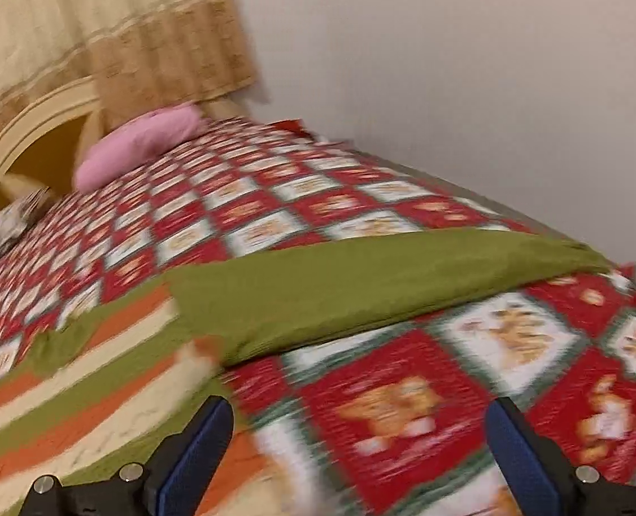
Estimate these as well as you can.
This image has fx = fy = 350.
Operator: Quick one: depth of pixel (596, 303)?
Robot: about 0.21 metres
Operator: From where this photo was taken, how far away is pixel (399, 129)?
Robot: about 1.61 metres
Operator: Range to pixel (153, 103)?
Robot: about 1.44 metres
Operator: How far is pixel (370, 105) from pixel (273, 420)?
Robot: about 1.79 metres
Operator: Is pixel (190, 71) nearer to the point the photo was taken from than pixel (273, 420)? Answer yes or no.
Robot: no
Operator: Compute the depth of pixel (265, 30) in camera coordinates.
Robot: about 1.57 metres
